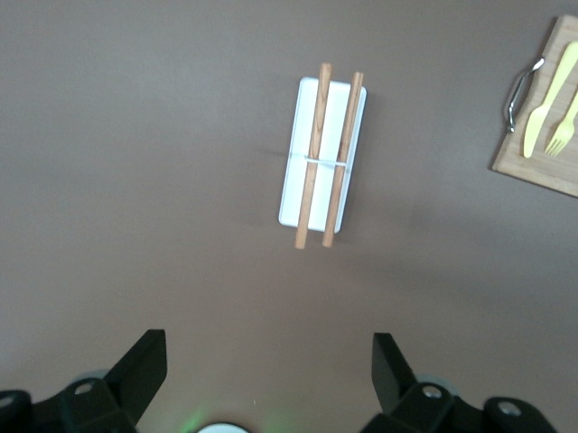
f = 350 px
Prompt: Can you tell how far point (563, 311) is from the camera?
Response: 62.0 centimeters

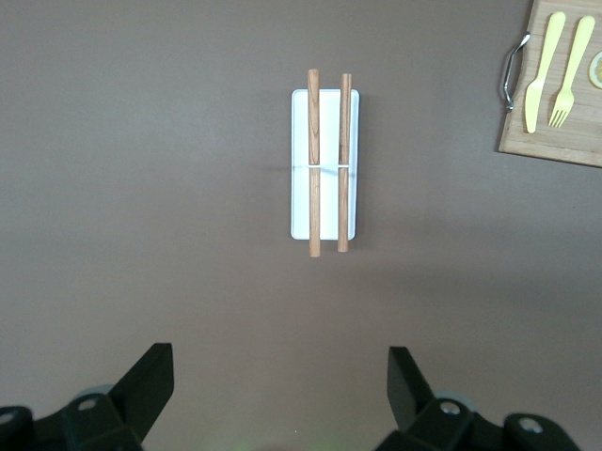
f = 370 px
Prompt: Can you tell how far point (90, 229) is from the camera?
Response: 62.9 centimeters

